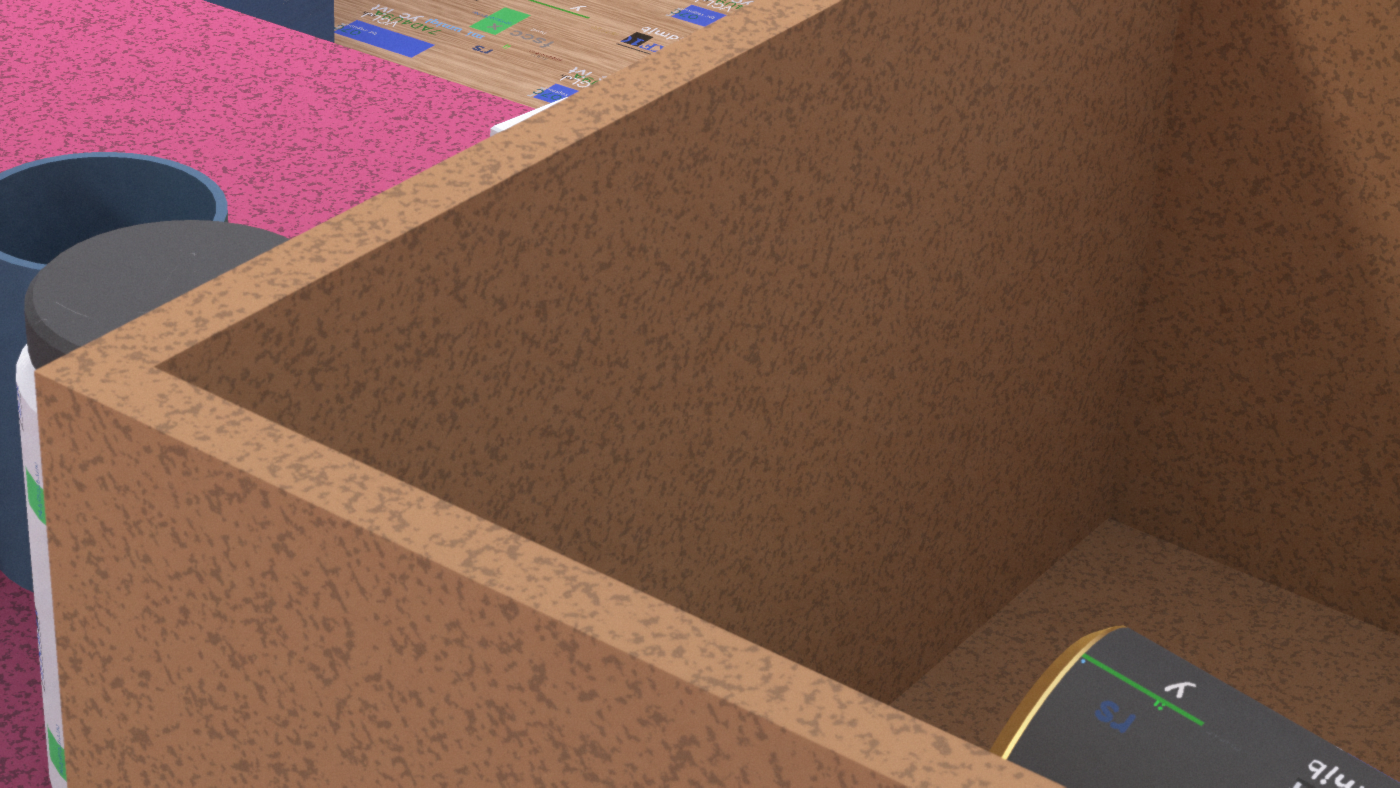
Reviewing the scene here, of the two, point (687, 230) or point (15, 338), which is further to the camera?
point (15, 338)

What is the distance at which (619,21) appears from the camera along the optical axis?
2776 millimetres

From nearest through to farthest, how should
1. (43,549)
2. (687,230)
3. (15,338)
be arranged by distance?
(687,230) < (43,549) < (15,338)

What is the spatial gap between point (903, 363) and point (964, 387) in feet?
0.13

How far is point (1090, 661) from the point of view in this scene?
2.023 ft

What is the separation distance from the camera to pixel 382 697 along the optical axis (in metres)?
0.46

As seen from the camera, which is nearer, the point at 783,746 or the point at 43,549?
the point at 783,746

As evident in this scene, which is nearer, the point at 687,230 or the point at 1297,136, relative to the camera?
the point at 687,230

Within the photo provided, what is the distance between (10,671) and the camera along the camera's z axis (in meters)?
0.78

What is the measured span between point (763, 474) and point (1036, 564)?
0.17m

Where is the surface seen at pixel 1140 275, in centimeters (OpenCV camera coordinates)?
(12.2, -3.3, 82.0)

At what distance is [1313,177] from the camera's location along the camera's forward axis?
0.78 metres

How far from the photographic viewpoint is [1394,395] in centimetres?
78.8

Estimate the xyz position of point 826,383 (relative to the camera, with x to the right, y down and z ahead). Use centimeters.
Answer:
(2.9, -0.2, 68.7)

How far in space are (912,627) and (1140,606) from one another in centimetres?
8.4

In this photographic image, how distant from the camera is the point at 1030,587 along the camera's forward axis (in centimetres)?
83.0

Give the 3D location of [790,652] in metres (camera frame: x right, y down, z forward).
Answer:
(0.022, 0.063, 0.720)

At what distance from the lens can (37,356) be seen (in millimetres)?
663

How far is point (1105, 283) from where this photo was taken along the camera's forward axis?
80.2 centimetres

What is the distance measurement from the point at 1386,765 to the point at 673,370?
25.2 cm

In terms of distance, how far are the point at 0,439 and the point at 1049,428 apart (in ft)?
0.93

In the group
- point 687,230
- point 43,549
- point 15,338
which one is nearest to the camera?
point 687,230

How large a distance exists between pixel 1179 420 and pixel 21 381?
33.1cm
